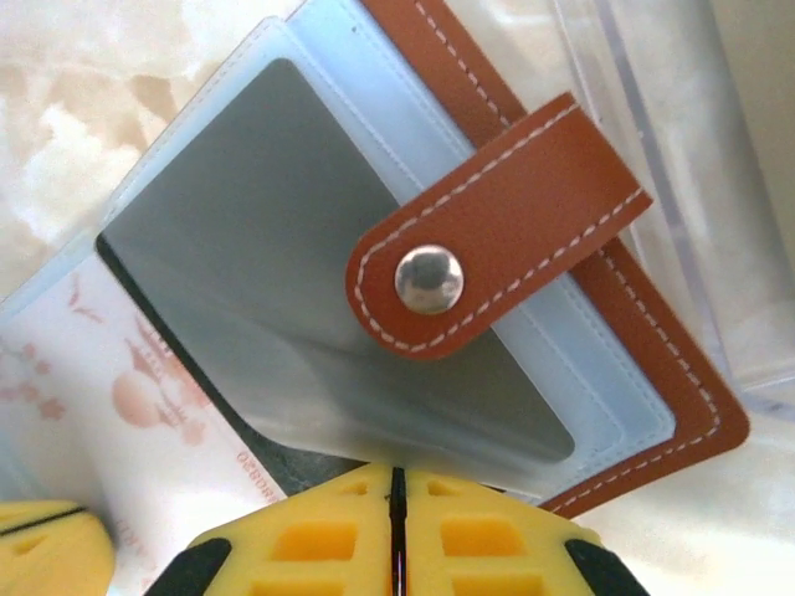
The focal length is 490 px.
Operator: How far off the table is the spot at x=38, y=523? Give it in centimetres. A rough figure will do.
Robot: about 2 cm
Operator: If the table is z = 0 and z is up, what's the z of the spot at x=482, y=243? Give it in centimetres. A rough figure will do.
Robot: about 3 cm
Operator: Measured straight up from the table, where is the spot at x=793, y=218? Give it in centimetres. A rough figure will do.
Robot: about 0 cm
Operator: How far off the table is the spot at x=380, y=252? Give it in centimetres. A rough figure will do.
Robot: about 3 cm
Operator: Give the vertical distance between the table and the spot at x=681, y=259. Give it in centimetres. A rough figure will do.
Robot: about 0 cm
